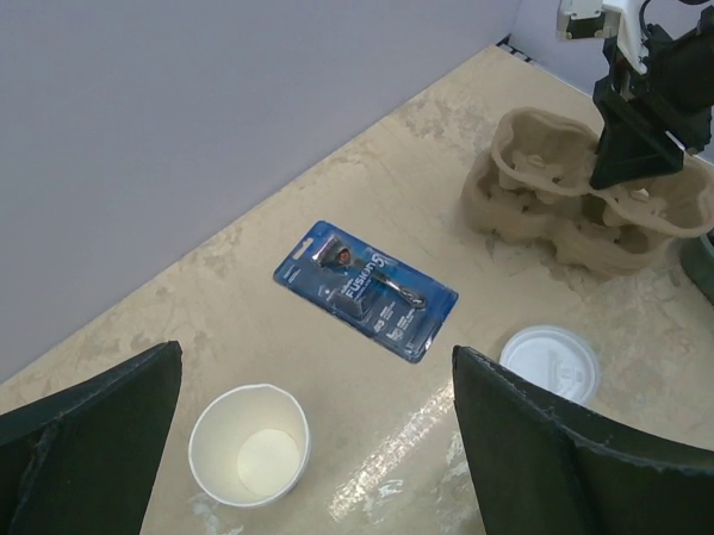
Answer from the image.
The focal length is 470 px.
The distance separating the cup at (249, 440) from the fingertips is 32.8 centimeters.
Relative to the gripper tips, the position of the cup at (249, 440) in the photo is lower.
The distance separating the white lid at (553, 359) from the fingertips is 40.5 centimeters.
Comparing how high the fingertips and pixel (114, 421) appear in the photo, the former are higher.
